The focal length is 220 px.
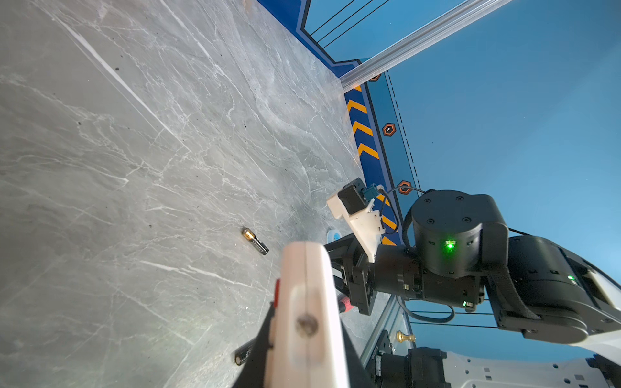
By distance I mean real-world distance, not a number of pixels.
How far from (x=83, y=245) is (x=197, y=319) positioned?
0.111 meters

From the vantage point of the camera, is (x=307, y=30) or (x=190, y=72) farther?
(x=307, y=30)

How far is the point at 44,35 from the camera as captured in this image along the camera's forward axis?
16.8 centimetres

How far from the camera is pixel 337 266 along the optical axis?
0.956ft

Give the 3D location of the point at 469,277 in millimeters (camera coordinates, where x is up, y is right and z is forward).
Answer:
(-84, 172, 223)

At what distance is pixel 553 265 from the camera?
0.209 metres

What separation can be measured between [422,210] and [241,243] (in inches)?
8.22

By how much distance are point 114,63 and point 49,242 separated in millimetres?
155

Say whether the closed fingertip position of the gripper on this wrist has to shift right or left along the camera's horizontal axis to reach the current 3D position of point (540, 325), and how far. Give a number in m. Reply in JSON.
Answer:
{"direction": "right", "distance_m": 0.209}

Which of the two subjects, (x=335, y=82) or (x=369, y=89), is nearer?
(x=335, y=82)

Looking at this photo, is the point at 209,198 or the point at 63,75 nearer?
the point at 63,75

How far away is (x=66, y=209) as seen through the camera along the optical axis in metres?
0.156

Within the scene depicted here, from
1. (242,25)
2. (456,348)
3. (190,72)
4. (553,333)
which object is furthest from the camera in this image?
(456,348)

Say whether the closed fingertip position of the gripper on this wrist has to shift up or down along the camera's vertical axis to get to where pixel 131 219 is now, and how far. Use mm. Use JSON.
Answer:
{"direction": "up", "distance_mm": 28}

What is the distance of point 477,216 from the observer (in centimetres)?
19.2

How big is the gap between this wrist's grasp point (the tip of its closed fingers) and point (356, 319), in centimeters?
44.3

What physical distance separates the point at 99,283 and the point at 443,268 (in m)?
0.293

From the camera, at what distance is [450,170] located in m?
0.671

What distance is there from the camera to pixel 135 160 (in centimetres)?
19.9

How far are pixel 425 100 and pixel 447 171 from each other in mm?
225

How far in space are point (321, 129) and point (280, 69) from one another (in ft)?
0.531

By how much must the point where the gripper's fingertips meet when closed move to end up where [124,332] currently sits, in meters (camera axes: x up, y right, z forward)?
(-0.051, -0.135, 0.072)

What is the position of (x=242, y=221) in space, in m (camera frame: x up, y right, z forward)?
(-0.038, -0.078, 0.281)

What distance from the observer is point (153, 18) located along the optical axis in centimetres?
24.5

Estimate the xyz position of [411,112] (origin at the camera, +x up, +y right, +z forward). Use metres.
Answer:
(0.244, 0.366, 0.726)

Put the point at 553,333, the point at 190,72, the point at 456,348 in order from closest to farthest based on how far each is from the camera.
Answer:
the point at 553,333
the point at 190,72
the point at 456,348

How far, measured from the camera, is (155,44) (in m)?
0.240
